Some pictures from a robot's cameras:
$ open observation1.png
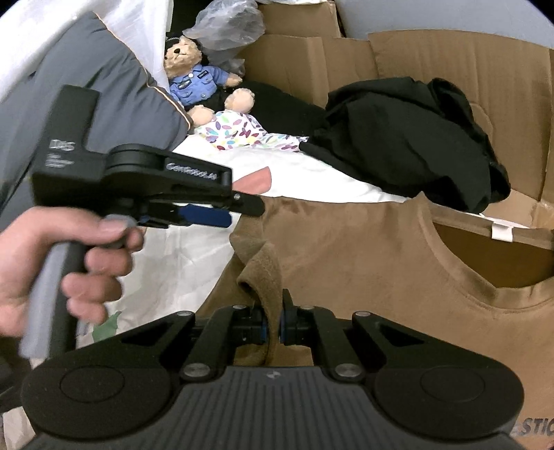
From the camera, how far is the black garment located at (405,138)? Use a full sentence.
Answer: The black garment located at (405,138) has a depth from the camera of 251mm.
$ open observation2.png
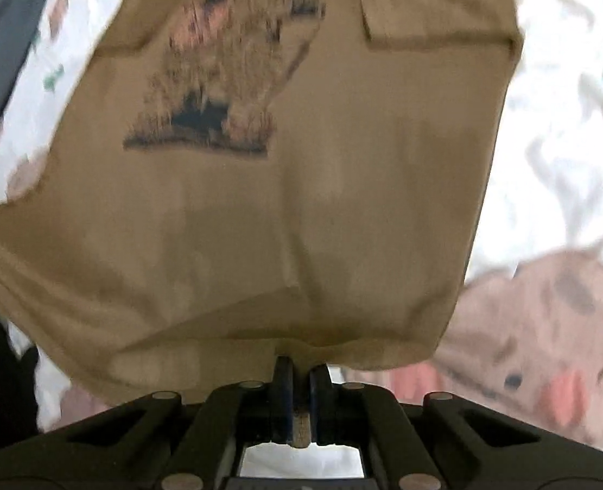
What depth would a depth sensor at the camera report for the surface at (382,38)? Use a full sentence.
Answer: The distance from the camera to the surface at (382,38) is 281mm.
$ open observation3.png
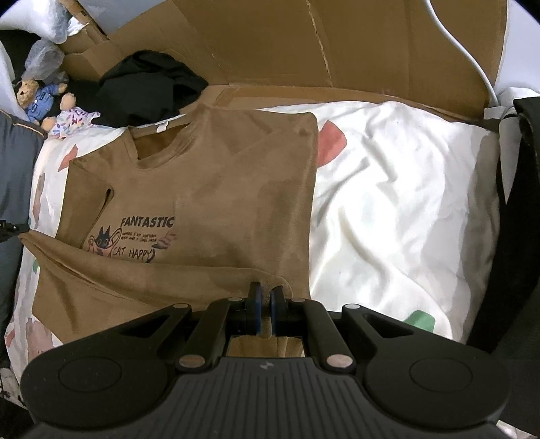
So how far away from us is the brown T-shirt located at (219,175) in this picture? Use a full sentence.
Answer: The brown T-shirt located at (219,175) lies at roughly 297mm from the camera.
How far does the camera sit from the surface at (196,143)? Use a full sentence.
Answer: The camera is separated from the surface at (196,143) by 339mm.
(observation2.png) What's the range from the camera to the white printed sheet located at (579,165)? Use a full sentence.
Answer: The depth of the white printed sheet located at (579,165) is 214mm.
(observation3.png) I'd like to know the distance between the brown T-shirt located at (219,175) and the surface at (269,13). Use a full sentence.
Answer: The surface at (269,13) lies at a distance from the brown T-shirt located at (219,175) of about 238mm.
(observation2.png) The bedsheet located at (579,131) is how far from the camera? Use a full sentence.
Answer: The estimated depth of the bedsheet located at (579,131) from the camera is 216mm.
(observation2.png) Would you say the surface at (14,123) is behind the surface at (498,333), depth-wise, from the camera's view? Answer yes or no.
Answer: Yes
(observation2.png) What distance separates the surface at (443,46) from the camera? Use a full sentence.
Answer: Judging by eye, the surface at (443,46) is 261mm from the camera.
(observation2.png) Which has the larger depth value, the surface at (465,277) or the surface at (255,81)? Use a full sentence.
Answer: Comparing how far the surface at (465,277) and the surface at (255,81) are from the camera, the farther is the surface at (255,81).
